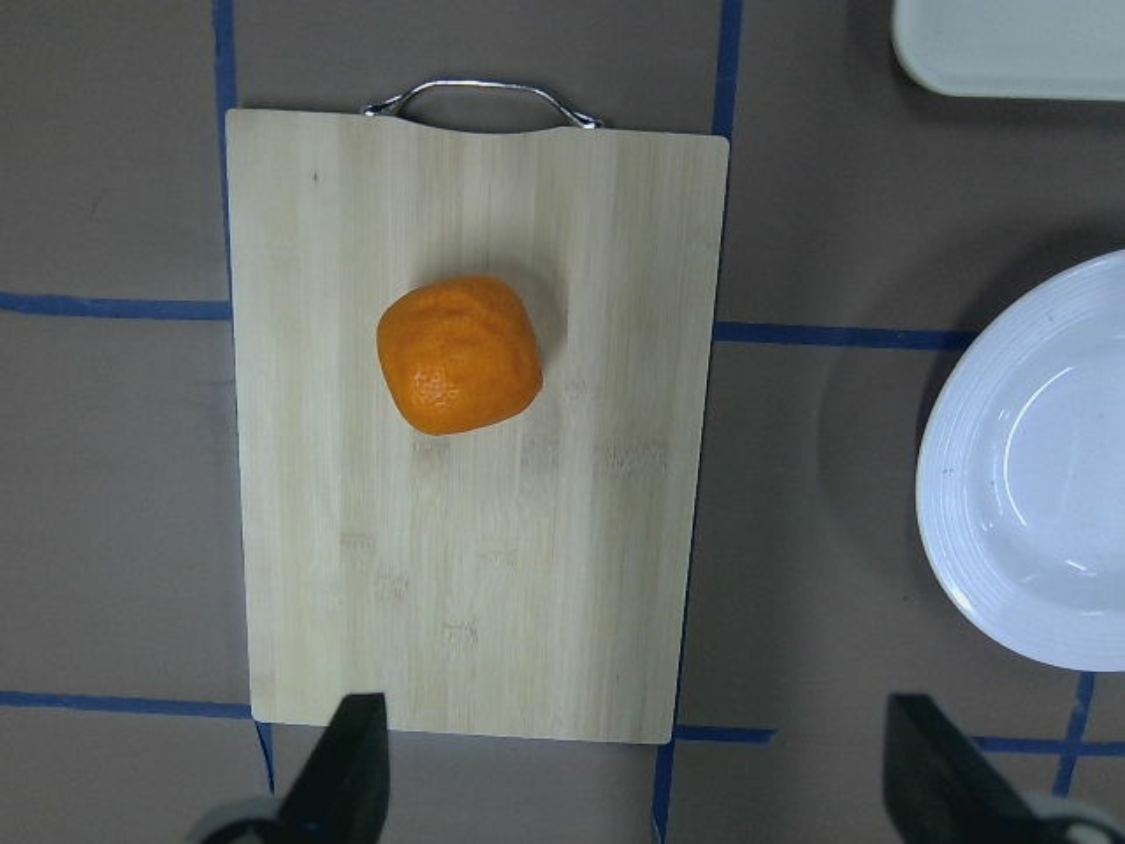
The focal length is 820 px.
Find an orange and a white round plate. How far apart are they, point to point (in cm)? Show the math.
Orange: at (454, 341), depth ≈ 34.9 cm
White round plate: at (1022, 461), depth ≈ 42.8 cm
Difference in the image plane ≈ 29.2 cm
Depth difference = 42.8 − 34.9 = 7.9 cm
Total distance = √(difference in the image plane² + depth difference²) = √(29.2² + 7.9²) = 30.2 cm
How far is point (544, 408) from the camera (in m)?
0.423
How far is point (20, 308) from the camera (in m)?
0.427
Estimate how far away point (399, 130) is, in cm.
39.3
